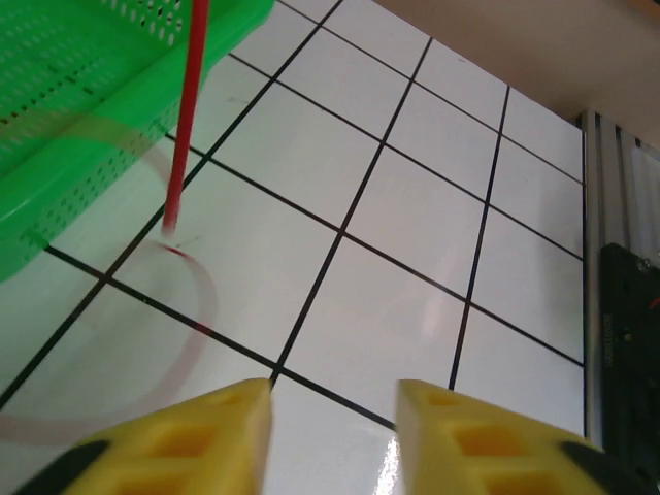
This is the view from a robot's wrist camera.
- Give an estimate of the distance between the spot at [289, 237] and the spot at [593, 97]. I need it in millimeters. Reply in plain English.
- distance from the spot at [289, 237] to the spot at [593, 97] is roughly 440mm
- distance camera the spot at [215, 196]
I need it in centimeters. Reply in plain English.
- From the viewpoint of this photo, the spot at [215, 196] is 25.2cm away.
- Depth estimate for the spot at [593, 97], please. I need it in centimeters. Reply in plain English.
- The spot at [593, 97] appears at a camera distance of 47.8cm.
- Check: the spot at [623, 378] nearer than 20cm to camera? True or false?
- false
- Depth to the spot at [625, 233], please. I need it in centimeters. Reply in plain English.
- The depth of the spot at [625, 233] is 38.7cm.
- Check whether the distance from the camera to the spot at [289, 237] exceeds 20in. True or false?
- false
